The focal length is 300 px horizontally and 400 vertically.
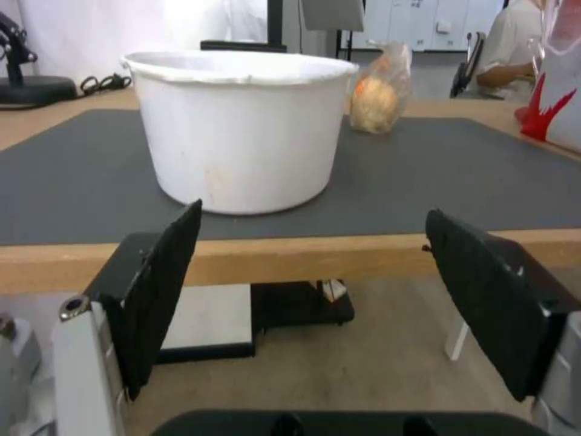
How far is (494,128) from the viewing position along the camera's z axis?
23.32 inches

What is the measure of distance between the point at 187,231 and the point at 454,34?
347.1 centimetres

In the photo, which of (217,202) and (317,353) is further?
(317,353)

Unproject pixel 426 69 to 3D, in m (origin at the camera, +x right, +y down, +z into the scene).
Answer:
(1.440, -1.176, 3.071)

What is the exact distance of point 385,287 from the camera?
1528 mm

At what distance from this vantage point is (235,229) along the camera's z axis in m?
0.264

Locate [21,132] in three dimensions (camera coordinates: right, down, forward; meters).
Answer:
(-0.397, -0.096, 0.430)

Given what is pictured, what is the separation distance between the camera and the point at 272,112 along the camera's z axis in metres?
0.232

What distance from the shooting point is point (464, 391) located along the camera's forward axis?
3.560ft

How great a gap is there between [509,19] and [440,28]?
116.8 cm

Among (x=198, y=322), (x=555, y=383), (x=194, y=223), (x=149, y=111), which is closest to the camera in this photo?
(x=555, y=383)

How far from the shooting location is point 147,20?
748mm

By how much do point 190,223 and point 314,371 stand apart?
3.627ft

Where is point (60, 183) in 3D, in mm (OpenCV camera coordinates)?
(-246, -29, 313)

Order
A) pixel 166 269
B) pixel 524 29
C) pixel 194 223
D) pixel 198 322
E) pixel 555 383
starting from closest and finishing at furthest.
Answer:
pixel 555 383
pixel 166 269
pixel 194 223
pixel 198 322
pixel 524 29

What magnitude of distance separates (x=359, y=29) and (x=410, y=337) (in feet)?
4.327

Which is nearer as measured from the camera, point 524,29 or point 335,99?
point 335,99

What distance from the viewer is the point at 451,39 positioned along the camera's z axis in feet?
9.381

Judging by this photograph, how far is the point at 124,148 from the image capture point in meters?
0.399

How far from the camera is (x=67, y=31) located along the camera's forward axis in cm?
73.3

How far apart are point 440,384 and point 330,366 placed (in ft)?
1.364

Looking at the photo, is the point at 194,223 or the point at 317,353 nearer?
the point at 194,223

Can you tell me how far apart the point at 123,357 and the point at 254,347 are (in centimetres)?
116.1
